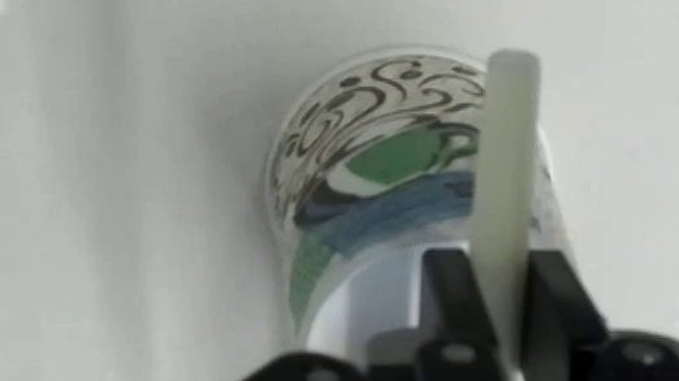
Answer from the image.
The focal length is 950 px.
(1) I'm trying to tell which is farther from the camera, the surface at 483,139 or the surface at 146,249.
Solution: I think the surface at 146,249.
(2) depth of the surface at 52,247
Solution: It's 31cm away.
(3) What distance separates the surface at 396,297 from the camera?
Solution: Depth: 19cm.
